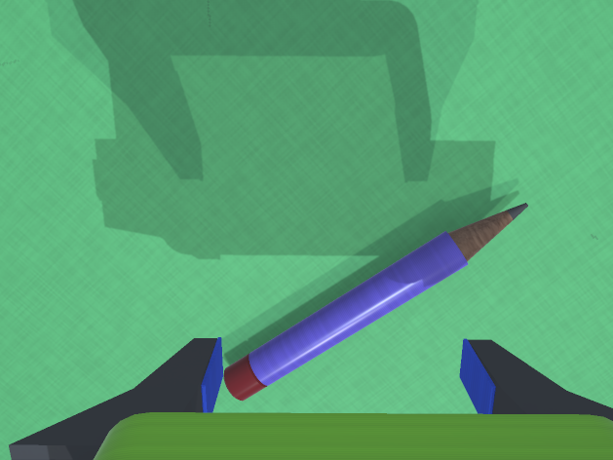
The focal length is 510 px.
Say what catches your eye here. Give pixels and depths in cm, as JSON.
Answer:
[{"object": "marker", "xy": [363, 305], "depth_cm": 18.7}]

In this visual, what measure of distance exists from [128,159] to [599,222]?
0.18m

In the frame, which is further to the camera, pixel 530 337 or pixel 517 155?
pixel 530 337

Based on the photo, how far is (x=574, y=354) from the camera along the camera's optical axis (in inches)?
8.18

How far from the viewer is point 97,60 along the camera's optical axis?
0.582 ft

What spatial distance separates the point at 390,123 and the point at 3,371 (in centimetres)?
18.8

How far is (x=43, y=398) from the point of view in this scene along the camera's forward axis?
216mm

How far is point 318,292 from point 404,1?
0.362ft

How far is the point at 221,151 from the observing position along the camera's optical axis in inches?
7.32

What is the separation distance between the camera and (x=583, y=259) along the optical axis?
7.73 inches

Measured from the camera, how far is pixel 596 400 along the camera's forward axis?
0.701 ft

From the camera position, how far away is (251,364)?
196 mm

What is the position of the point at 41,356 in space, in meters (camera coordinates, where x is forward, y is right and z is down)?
(0.210, -0.110, 0.052)

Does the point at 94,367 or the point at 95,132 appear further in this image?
the point at 94,367

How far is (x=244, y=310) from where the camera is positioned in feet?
0.67

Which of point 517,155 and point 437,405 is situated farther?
point 437,405

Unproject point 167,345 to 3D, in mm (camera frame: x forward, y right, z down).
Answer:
(208, -57, 48)

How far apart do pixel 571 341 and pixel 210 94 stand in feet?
0.57
